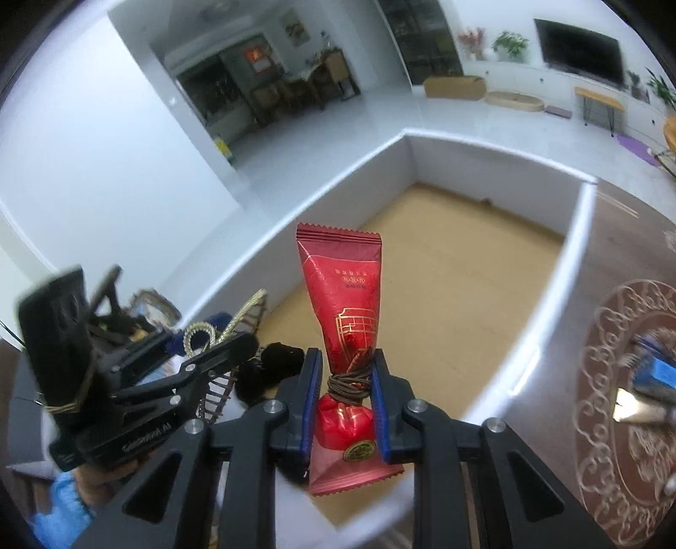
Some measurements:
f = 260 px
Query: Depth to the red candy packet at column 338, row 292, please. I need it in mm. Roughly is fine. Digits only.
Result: 130
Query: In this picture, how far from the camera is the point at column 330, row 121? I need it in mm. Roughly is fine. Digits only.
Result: 2842
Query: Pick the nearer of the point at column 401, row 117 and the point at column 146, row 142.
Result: point at column 146, row 142
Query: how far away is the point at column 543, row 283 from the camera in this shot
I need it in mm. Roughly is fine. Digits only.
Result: 273
